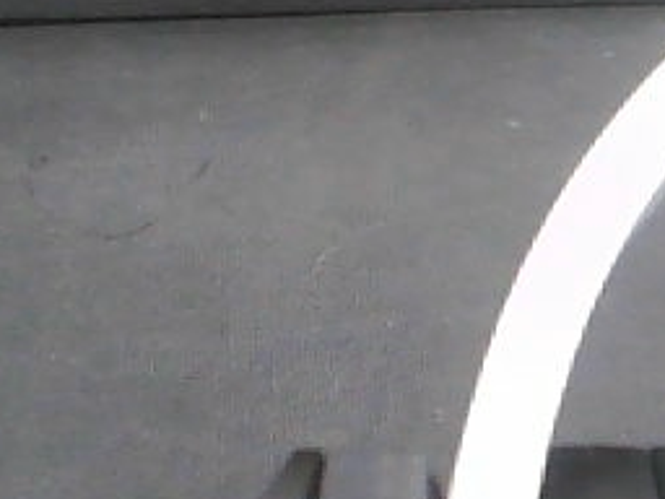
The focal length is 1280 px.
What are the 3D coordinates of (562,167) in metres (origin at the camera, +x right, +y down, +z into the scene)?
(0.144, -0.051, 0.792)

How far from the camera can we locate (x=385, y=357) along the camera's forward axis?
0.647 meters

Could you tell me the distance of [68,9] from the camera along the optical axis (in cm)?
99.8

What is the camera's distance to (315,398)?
2.043ft

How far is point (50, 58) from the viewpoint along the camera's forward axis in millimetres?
940

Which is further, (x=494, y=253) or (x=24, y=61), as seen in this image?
(x=24, y=61)

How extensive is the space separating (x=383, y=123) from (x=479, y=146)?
7.0cm

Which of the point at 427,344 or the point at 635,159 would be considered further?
the point at 427,344

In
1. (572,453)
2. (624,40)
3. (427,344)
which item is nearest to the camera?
(572,453)

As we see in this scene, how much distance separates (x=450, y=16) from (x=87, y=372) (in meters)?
0.461

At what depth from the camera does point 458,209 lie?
2.483 ft

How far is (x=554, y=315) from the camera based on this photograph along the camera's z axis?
0.374 ft

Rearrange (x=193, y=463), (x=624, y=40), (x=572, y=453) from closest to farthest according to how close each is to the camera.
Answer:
(x=572, y=453) → (x=193, y=463) → (x=624, y=40)

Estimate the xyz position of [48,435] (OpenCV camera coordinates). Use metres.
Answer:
(-0.128, 0.084, 0.610)

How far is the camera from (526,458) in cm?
10.3

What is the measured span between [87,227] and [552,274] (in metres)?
0.661

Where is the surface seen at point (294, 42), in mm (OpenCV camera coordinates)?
(-28, -153, 947)

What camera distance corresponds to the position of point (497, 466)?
0.103 m

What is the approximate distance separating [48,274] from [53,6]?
0.348 m

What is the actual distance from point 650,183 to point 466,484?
0.034m

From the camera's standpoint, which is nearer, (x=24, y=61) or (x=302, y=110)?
(x=302, y=110)

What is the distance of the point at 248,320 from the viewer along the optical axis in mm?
677

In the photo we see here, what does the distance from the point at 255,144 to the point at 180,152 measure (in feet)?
0.155
